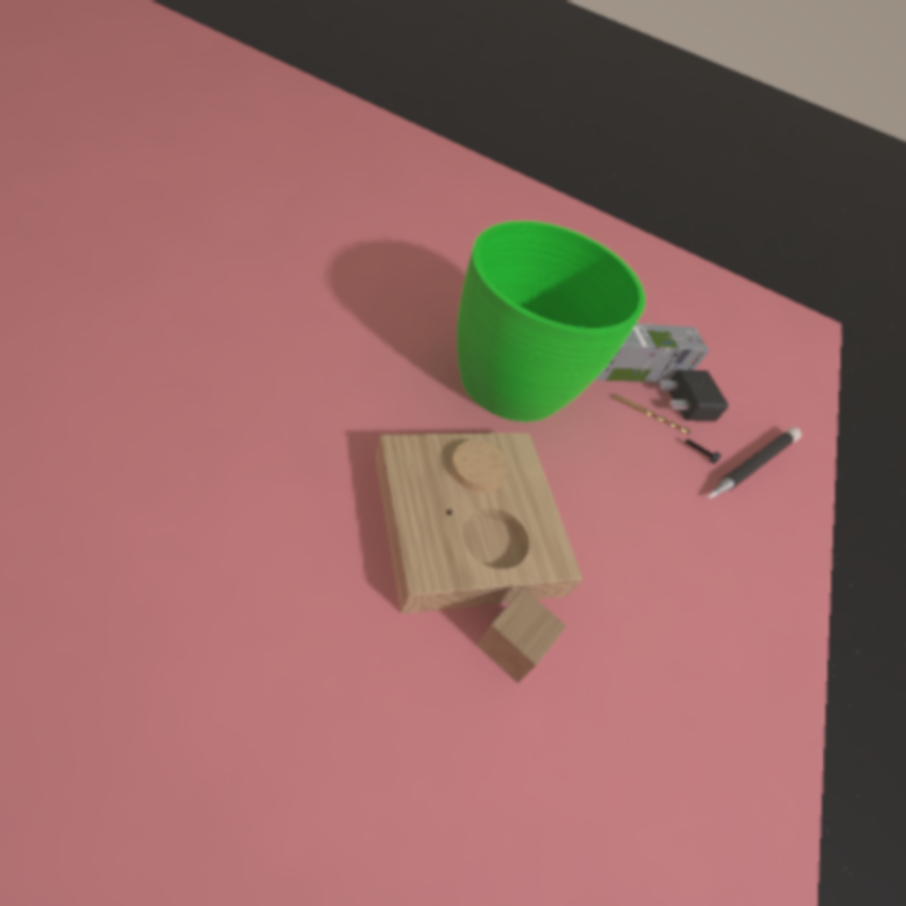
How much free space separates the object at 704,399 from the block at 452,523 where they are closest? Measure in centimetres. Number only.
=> 14.6
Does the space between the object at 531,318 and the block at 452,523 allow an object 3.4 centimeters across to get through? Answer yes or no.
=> No.
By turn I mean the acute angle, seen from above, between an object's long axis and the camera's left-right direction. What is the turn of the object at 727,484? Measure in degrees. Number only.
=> 38
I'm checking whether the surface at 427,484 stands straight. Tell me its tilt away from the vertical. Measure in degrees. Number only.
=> 90
